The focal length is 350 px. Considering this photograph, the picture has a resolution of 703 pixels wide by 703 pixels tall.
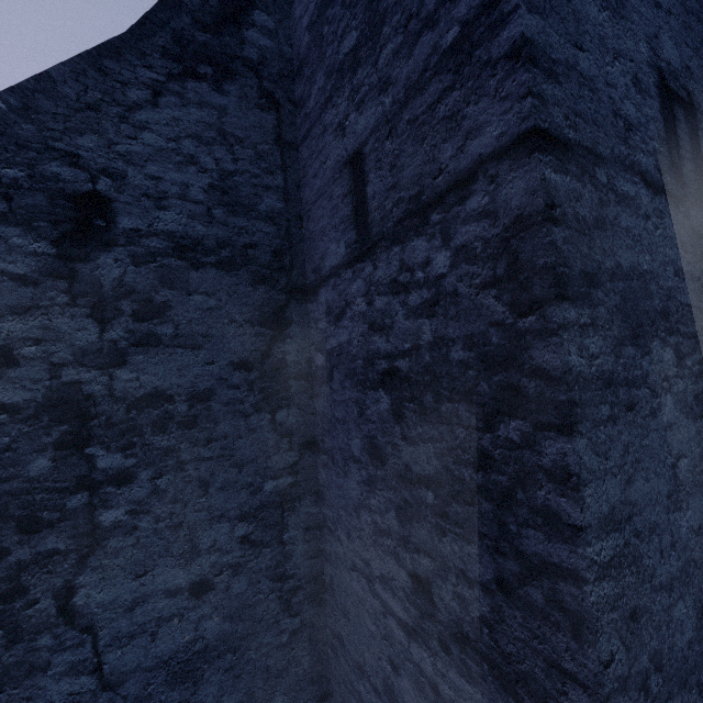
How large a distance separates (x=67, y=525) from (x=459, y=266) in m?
3.19

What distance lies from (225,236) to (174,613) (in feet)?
10.5

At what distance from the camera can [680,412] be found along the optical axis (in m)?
1.87

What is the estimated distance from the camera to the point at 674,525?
1699 mm

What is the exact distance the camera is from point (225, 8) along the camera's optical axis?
11.7ft

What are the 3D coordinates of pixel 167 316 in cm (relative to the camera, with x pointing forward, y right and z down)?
(300, -157, -29)

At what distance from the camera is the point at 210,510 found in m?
2.99

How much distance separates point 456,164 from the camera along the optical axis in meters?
1.85

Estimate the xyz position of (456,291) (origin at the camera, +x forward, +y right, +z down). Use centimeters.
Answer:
(187, 56, -32)

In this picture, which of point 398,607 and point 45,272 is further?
point 45,272

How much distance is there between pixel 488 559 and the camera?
1.71m

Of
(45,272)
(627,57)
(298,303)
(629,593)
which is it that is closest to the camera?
(629,593)

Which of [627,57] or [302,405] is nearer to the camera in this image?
[627,57]

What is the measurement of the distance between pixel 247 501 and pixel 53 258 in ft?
8.14

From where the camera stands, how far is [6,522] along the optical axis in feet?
7.79

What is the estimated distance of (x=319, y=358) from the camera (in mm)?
3418

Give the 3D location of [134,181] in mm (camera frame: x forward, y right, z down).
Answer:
(2984, -1842, -1441)

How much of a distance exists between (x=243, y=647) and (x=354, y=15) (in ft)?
17.1

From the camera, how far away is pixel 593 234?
1623 millimetres

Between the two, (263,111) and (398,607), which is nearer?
(398,607)

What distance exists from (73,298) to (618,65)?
3.89 metres

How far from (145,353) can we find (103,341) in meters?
0.30

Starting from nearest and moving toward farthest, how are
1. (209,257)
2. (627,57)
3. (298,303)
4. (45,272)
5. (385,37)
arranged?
(627,57), (385,37), (45,272), (209,257), (298,303)
